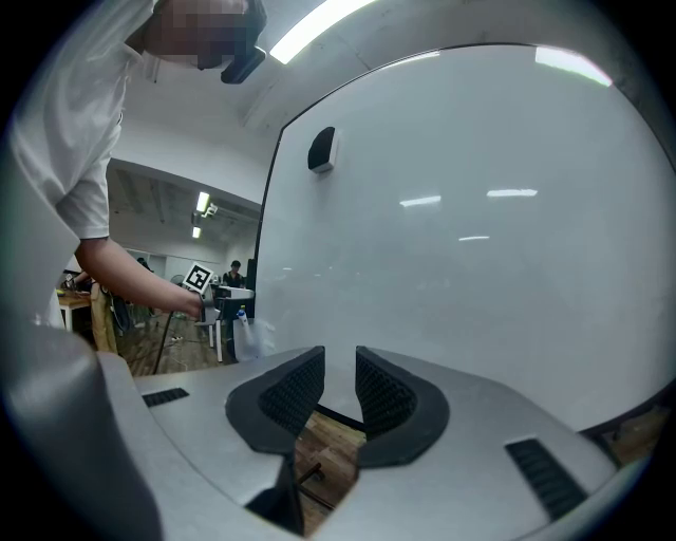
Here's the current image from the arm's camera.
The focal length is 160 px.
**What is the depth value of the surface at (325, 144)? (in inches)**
11.3 inches.

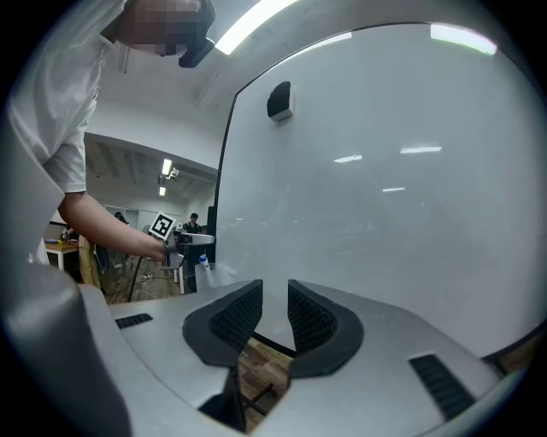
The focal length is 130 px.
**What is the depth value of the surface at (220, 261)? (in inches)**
14.1 inches.

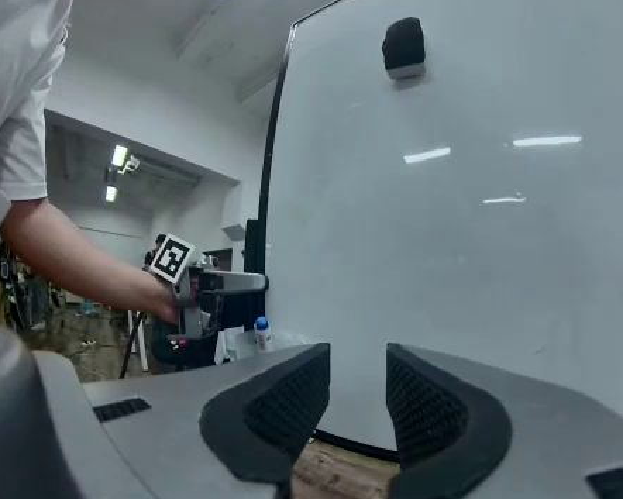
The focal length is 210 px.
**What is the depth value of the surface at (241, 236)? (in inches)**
102.8 inches.

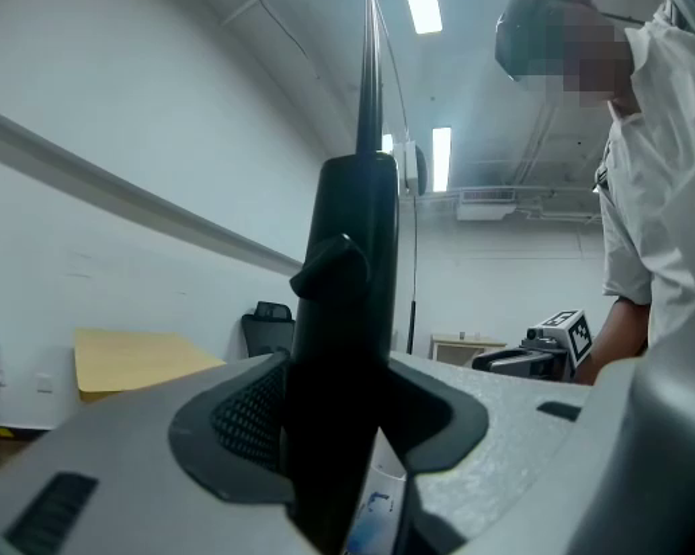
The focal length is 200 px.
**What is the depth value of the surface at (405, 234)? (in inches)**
163.9 inches.

